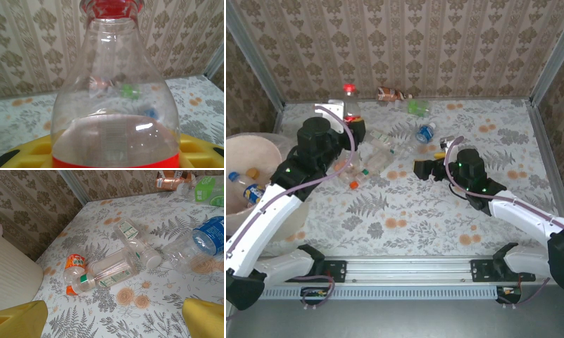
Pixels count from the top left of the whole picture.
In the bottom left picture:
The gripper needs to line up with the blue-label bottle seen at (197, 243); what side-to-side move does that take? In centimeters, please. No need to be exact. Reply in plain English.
Measured left/right from the fingertips, the blue-label bottle seen at (197, 243) sits 15 cm right.
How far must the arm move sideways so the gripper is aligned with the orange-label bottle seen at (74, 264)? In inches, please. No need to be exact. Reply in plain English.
Laterally, the orange-label bottle seen at (74, 264) lies away from the gripper tips by 4 in left.
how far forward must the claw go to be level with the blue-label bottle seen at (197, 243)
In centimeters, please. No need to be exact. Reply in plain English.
For the fingertips to be even with the blue-label bottle seen at (197, 243), the arm must advance 15 cm.
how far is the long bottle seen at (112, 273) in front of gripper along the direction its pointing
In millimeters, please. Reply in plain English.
Counting only the direction the gripper points, the long bottle seen at (112, 273) is ahead of the jaw tips by 185 mm.
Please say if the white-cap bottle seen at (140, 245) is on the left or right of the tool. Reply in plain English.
To center on the white-cap bottle seen at (140, 245), the arm must translate right.
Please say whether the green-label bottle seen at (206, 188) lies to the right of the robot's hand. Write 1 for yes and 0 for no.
1
